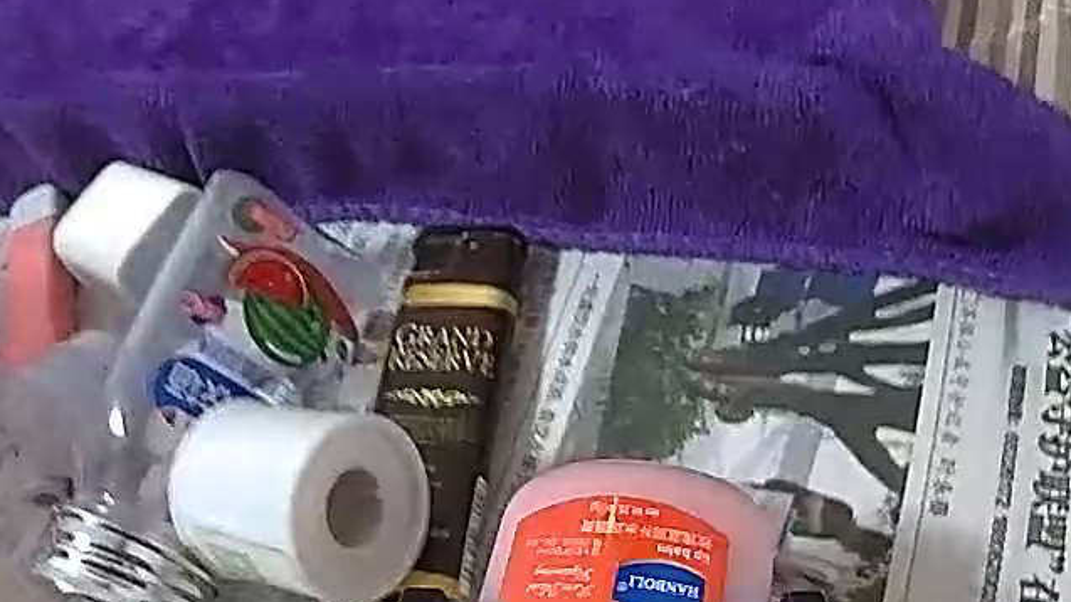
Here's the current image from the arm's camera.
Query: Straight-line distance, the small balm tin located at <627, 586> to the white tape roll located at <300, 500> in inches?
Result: 2.2
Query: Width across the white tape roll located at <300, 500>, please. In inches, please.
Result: 1.1
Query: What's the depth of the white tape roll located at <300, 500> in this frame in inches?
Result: 5.6
